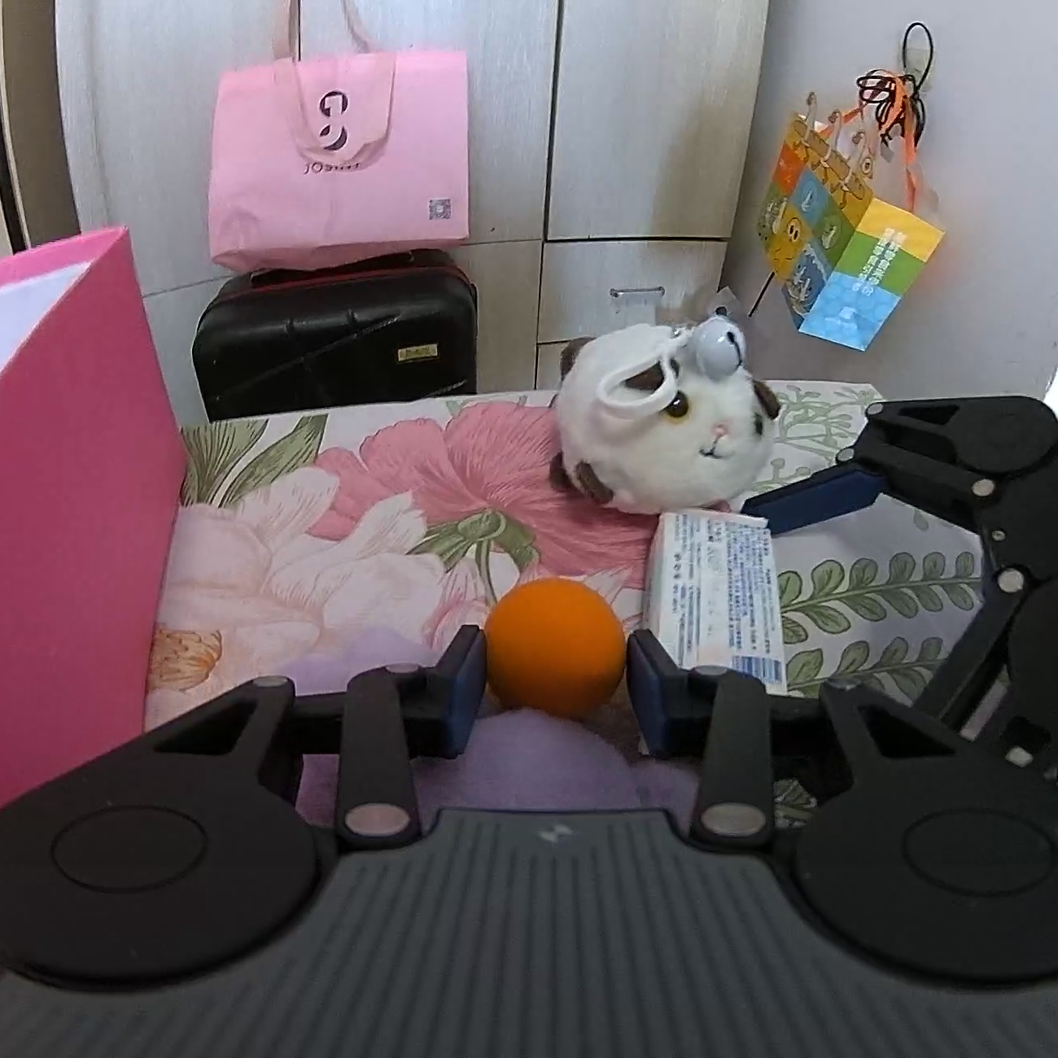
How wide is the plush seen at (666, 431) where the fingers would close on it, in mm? The plush seen at (666, 431): about 81 millimeters.
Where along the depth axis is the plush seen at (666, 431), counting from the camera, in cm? 18.9 centimeters from the camera.
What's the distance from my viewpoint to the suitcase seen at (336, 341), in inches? 25.4 inches, roughly.
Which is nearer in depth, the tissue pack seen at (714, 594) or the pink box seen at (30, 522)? The pink box is closer to the camera.
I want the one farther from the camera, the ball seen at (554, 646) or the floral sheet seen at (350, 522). The floral sheet lies farther out.
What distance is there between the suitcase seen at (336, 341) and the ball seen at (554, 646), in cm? My estimate is 59.8 centimeters.
